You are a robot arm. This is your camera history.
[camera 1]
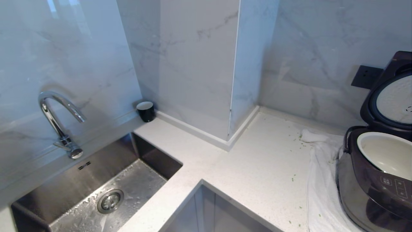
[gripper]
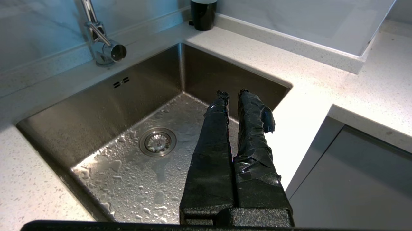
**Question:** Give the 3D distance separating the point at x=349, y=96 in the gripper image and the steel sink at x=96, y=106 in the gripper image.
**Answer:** 63.5 centimetres

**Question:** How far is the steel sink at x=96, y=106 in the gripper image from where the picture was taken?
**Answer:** 55.3 centimetres

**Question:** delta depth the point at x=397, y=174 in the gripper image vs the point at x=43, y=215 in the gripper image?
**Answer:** 21.0 centimetres

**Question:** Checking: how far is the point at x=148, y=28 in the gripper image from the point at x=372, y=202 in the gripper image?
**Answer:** 86.4 centimetres

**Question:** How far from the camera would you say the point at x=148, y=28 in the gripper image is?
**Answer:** 68.6 centimetres

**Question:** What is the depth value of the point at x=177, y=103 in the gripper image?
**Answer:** 78.3 centimetres

